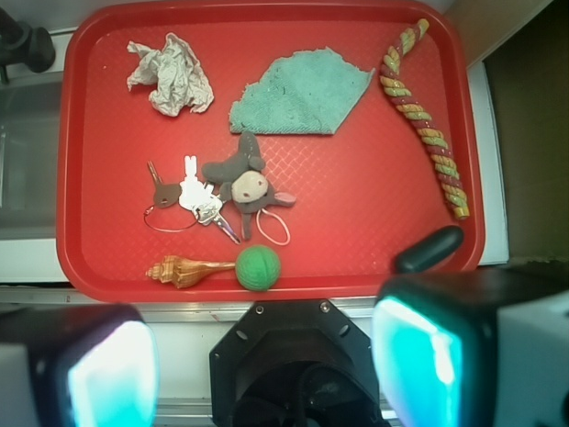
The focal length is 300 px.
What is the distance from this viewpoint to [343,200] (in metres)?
0.301

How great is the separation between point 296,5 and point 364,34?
0.077 m

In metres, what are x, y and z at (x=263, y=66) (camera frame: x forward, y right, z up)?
(0.306, -0.021, 0.150)

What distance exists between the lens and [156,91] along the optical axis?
0.893 feet

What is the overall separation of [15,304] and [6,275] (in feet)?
0.104

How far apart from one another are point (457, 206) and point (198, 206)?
9.86 inches

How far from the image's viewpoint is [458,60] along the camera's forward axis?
304mm

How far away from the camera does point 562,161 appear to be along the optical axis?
0.261m

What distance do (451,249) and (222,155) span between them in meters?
0.237

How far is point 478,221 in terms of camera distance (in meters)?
0.294

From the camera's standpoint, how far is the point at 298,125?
0.295 metres

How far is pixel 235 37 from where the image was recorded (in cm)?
30.6

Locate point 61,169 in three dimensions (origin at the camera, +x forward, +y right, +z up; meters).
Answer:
(0.273, -0.215, 0.043)

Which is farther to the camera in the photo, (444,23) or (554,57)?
(444,23)

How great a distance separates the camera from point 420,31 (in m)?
0.305

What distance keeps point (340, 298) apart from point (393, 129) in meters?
0.177

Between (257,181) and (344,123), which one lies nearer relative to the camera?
(257,181)

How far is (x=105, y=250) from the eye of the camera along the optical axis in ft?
0.920

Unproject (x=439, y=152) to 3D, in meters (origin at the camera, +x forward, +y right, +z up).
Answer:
(0.300, 0.152, 0.060)

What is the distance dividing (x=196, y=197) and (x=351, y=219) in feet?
0.494
